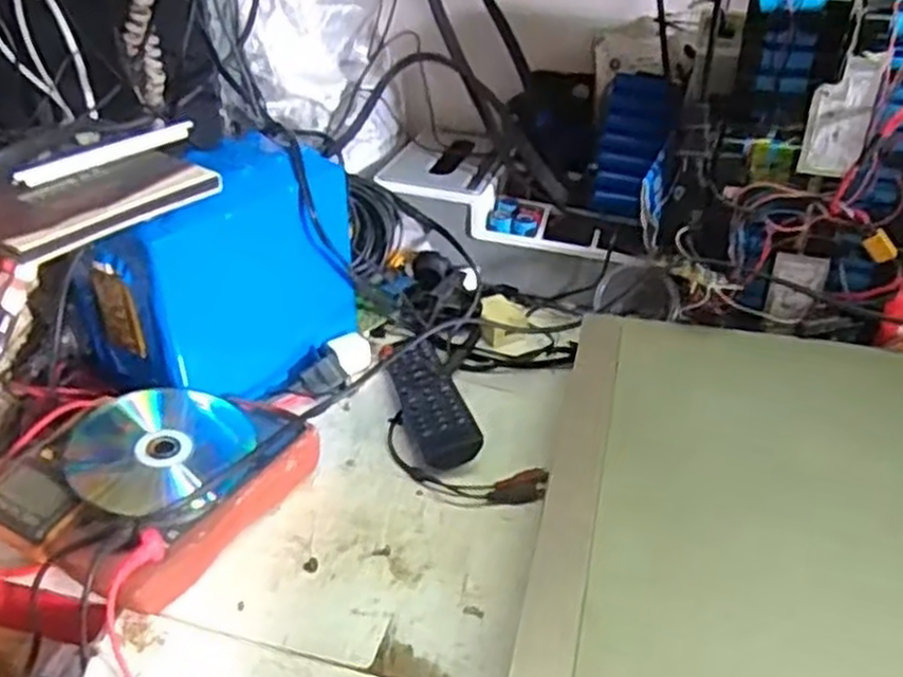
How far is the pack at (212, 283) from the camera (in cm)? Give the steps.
Edge pixels: (67, 299), (354, 299)
True size ≈ 22.3 cm
Apparent size = 354 - 67 = 287 px
Focal length ≈ 840 px
Depth = focal length · true size / apparent size = 840 · 22.3 / 287 = 65.3 cm
